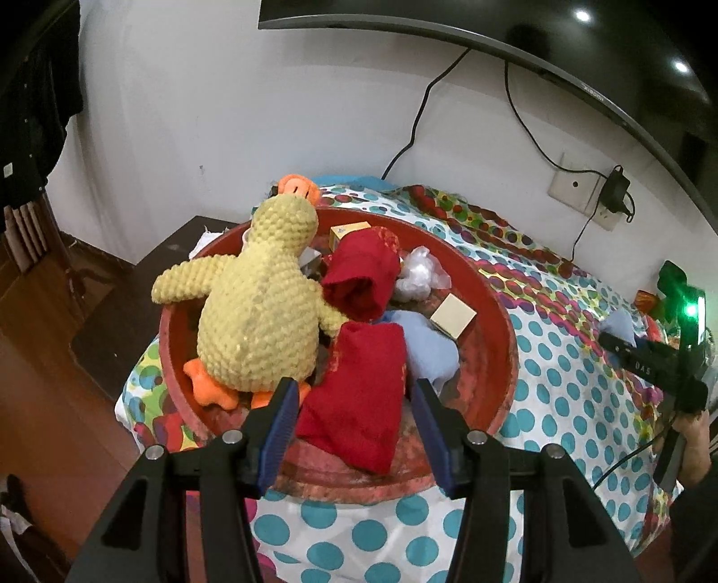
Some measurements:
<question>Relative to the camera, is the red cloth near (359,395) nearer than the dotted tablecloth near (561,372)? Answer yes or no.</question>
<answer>Yes.</answer>
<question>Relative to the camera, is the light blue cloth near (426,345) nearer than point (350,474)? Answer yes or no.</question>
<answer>No.</answer>
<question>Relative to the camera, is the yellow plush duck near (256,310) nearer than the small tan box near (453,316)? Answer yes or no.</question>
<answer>Yes.</answer>
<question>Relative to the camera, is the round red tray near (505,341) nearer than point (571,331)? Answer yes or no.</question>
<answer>Yes.</answer>
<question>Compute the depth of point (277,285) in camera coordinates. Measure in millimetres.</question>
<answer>Approx. 183 millimetres.</answer>
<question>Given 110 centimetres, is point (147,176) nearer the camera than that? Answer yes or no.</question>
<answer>Yes.</answer>
